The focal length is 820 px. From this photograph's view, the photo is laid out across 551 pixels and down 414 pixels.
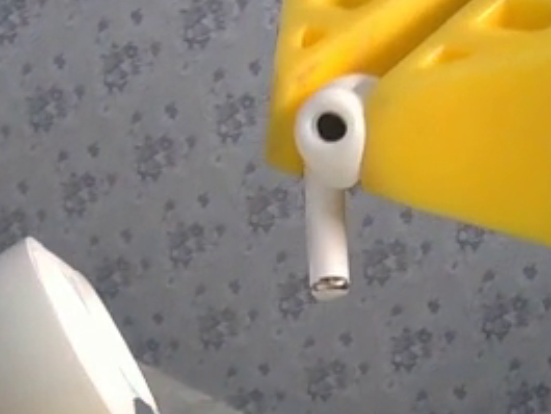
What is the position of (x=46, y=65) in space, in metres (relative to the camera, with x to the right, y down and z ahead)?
(-0.205, -0.126, 0.731)

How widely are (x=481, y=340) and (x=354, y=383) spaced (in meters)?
0.117

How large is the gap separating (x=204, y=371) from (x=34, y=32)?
0.346 m

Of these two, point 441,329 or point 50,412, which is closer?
point 50,412

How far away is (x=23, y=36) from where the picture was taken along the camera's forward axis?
0.727 metres

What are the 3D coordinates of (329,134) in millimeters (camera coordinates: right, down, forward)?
(7, -9, 105)

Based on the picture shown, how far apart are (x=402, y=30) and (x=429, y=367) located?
24.61 inches

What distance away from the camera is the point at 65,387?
0.242 feet

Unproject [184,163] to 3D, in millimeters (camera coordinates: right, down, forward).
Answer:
(-82, -38, 728)

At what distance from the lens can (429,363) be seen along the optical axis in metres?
0.715

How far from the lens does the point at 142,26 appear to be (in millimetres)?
710

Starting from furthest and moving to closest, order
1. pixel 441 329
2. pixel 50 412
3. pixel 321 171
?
pixel 441 329 → pixel 321 171 → pixel 50 412

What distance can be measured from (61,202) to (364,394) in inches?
13.03

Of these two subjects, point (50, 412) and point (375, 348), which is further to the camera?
point (375, 348)

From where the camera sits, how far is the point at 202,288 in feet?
2.459

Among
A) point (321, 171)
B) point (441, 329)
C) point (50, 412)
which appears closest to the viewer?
point (50, 412)

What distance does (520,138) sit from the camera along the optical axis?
107 millimetres

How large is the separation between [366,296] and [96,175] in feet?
0.875

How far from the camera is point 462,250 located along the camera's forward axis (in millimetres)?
688

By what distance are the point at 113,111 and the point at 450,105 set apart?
65.2 cm

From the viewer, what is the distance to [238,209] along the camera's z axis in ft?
2.391

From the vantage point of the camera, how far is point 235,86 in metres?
0.708
